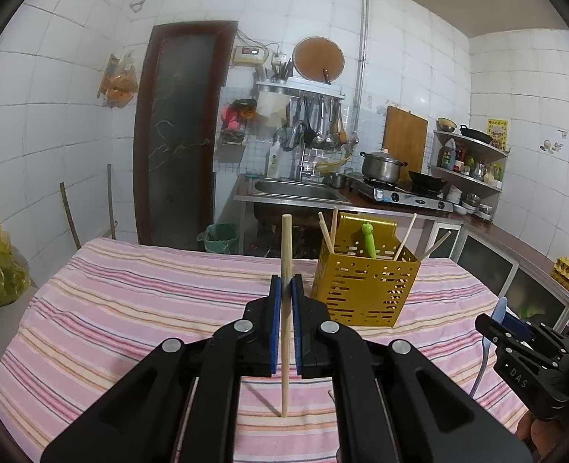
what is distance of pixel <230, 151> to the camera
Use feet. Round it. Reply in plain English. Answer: Roughly 5 feet.
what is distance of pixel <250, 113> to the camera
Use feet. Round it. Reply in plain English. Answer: Roughly 4 feet.
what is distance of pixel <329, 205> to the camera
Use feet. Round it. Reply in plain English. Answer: Roughly 4 feet.
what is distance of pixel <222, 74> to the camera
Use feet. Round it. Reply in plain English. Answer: Roughly 4 feet.
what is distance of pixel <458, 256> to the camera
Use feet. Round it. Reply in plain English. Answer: Roughly 4 feet.
